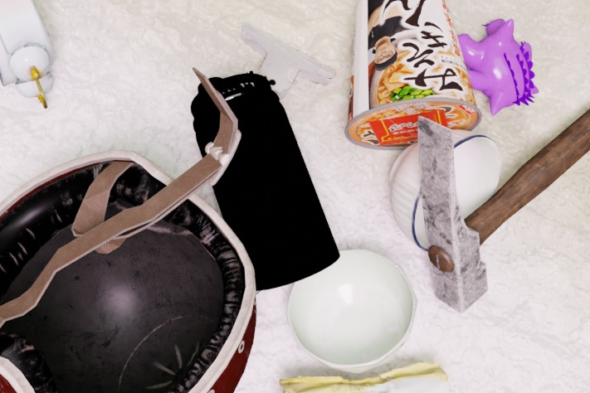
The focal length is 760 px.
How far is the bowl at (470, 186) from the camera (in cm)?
71.8
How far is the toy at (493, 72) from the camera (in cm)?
74.5
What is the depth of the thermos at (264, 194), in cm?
68.2
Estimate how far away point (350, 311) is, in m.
0.673
